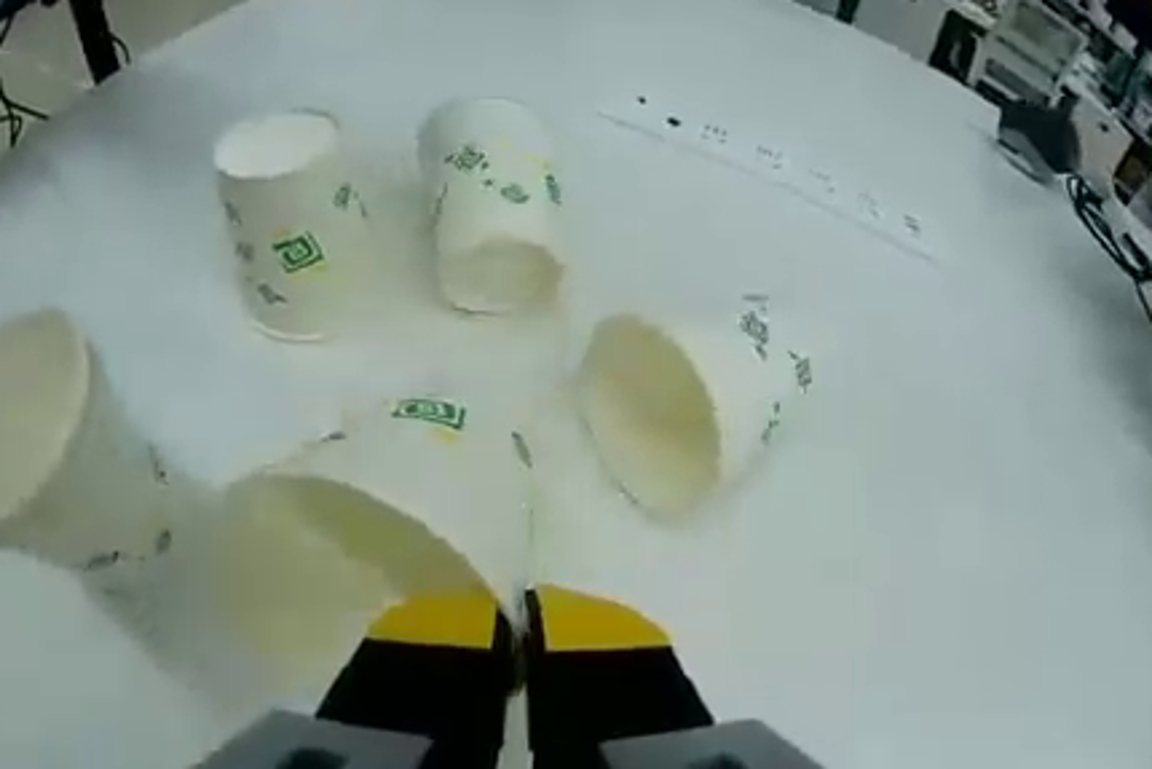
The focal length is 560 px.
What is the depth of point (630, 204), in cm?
31.7
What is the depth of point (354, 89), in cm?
38.9
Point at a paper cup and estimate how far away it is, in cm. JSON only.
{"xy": [486, 154], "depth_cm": 23.5}
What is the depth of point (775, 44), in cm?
55.7
